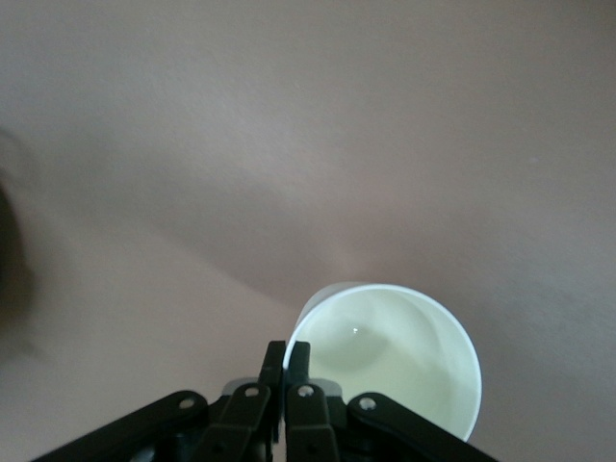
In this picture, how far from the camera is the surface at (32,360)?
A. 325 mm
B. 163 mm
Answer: A
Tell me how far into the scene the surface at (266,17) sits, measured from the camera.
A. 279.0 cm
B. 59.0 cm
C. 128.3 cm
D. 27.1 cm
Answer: D
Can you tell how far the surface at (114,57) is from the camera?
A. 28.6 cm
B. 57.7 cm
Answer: A
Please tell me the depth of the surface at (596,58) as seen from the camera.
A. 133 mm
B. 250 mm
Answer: B
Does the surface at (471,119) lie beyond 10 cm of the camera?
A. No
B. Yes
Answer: B
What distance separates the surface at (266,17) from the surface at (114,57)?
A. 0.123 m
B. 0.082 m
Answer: A
